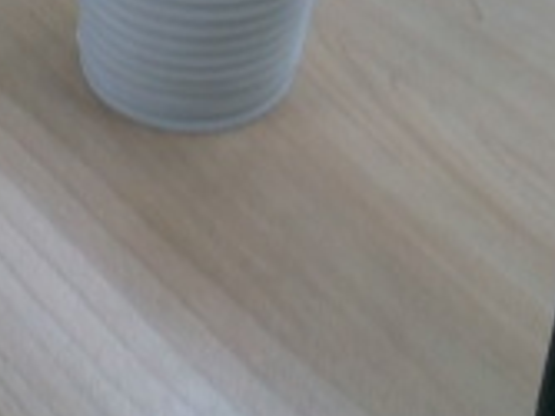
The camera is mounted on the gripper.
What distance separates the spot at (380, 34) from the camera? It's roughly 10.7 in from the lens.
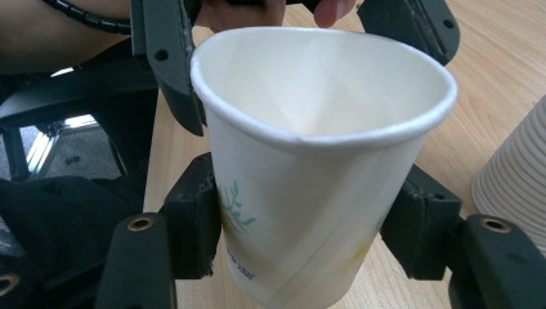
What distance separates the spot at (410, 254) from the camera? It's roughly 3.0 in from the lens.
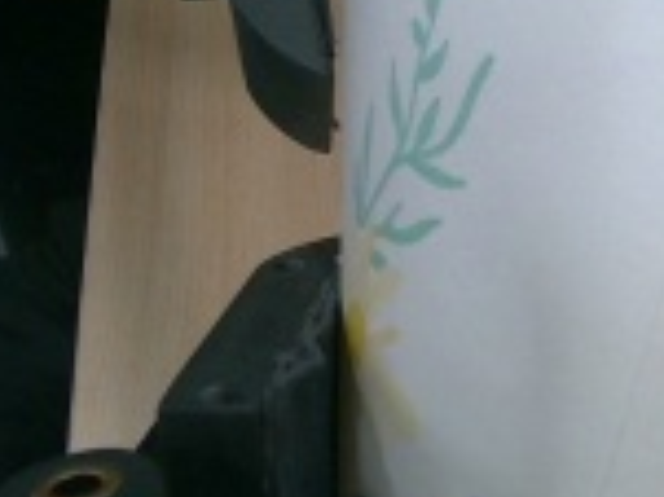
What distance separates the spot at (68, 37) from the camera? It's roughly 16.8 in from the lens.
